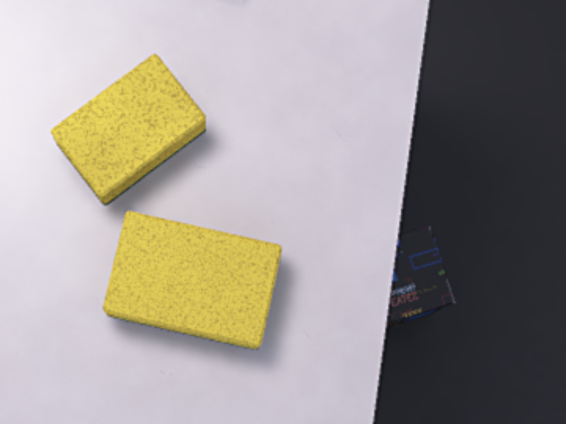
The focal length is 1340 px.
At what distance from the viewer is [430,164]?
1411 mm

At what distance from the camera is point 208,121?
936 mm

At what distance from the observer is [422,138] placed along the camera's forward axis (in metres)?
1.415

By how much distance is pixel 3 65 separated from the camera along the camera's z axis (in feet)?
3.064

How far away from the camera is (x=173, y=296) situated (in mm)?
881

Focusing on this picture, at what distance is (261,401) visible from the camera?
2.976ft

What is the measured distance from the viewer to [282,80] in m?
0.944

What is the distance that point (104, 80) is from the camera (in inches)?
36.87

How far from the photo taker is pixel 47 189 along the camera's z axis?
92.2 centimetres
